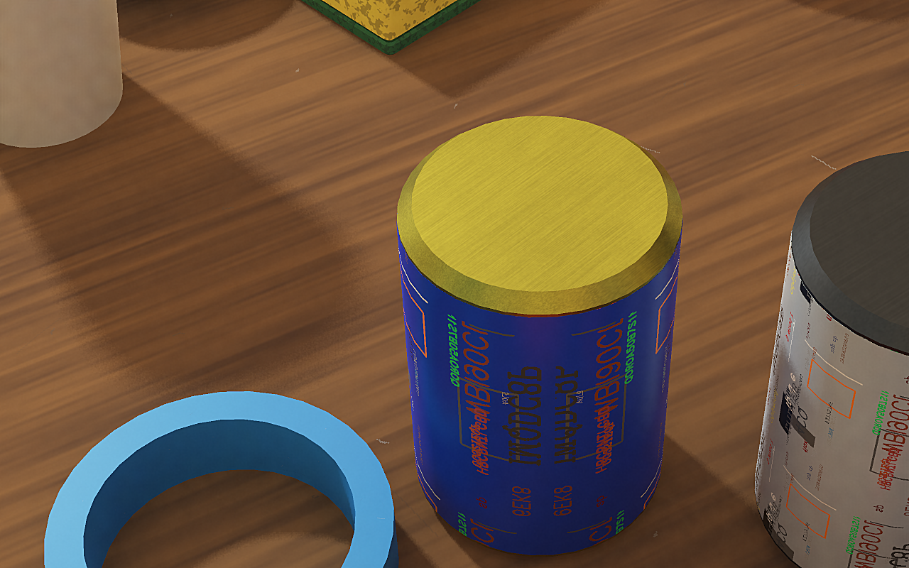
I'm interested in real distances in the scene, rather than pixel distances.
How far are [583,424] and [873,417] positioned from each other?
0.075m

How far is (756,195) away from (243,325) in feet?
0.603

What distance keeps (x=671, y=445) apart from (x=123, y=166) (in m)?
0.229

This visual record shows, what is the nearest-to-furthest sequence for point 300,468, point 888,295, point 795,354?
point 888,295
point 795,354
point 300,468

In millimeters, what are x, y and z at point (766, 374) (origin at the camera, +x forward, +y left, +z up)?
(547, -99, -29)

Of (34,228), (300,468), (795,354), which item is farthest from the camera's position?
(34,228)

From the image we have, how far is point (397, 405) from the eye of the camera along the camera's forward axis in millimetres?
543

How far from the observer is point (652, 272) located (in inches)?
16.99

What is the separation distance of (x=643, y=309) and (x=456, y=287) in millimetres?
48

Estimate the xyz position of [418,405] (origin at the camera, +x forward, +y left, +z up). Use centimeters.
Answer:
(48.2, 1.0, -3.4)

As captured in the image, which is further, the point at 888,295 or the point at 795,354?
the point at 795,354

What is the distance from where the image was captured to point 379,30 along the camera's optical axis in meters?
0.658

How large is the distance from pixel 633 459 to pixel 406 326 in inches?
2.91

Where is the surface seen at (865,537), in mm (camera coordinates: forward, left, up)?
(465, -110, -68)

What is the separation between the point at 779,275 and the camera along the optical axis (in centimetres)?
57.7

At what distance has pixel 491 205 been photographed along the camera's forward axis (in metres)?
0.445

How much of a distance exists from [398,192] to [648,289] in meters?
0.194

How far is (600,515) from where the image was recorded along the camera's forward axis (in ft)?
1.603

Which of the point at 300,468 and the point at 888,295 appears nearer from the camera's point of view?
the point at 888,295

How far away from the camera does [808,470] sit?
18.21 inches

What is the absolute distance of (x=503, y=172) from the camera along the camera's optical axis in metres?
0.454

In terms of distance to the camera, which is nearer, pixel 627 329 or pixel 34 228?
pixel 627 329

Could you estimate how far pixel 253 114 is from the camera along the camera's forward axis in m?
0.643
